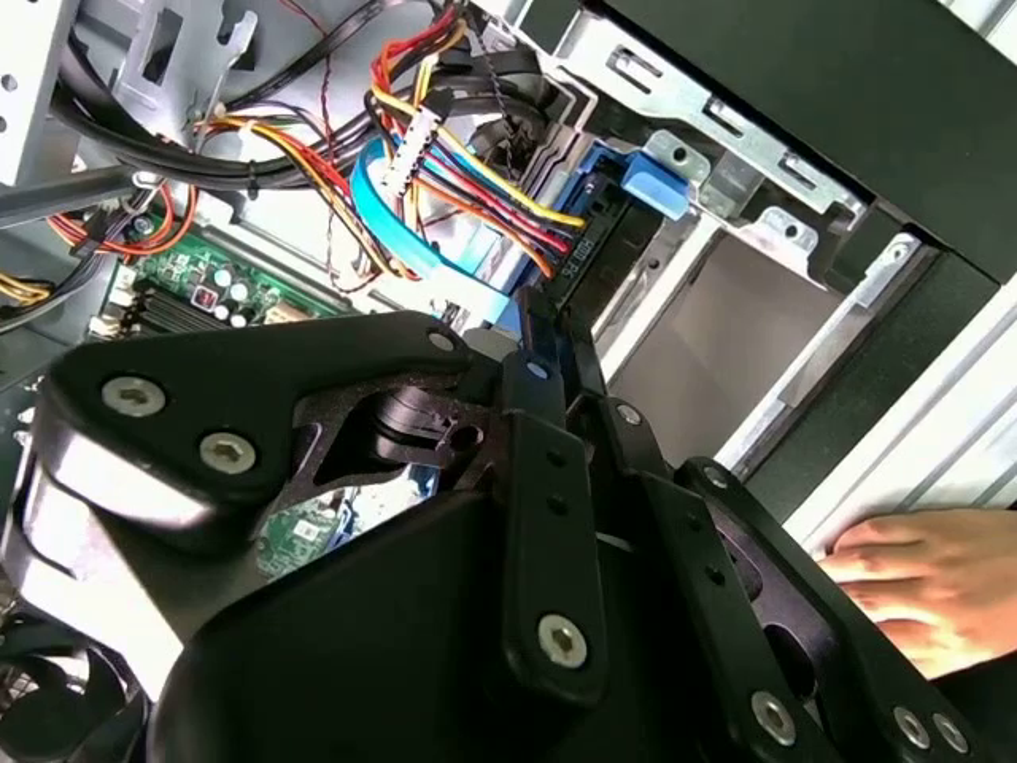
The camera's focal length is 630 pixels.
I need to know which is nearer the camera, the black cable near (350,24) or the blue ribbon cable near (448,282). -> blue ribbon cable
